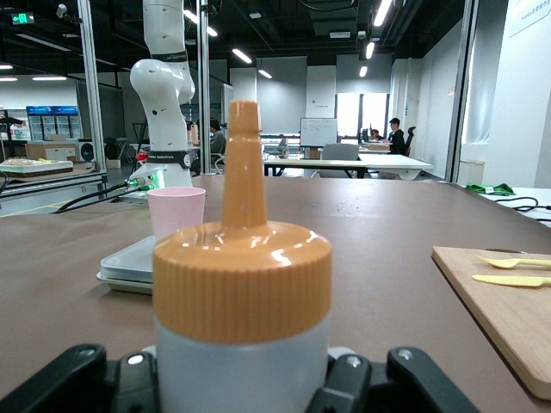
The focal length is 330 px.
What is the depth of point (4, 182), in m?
1.392
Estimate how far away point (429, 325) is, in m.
0.356
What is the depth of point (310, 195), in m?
1.137
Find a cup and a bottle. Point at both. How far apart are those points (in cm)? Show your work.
Cup: at (176, 206), depth ~ 41.7 cm
Bottle: at (242, 281), depth ~ 8.4 cm
Difference across the image ~ 11.9 cm
Depth difference = 41.7 - 8.4 = 33.3 cm
Straight-line distance = sqrt(difference across the image**2 + depth difference**2) = sqrt(11.9**2 + 33.3**2) = 35.4 cm
